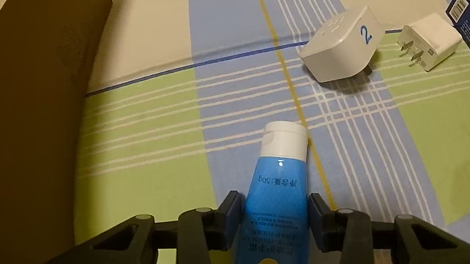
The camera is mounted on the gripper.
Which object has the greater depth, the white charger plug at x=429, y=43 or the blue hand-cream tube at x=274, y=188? My answer is the white charger plug.
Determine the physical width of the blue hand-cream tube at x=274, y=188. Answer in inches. 1.3 in
